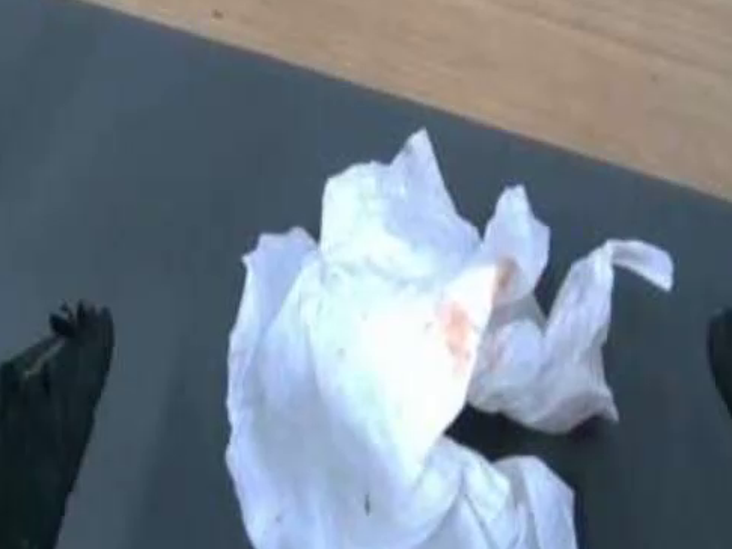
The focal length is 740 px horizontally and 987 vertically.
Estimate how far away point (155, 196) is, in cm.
15.3
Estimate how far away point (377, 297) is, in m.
0.117
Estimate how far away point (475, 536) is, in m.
0.107
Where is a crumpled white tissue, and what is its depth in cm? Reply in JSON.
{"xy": [422, 501], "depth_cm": 11.1}
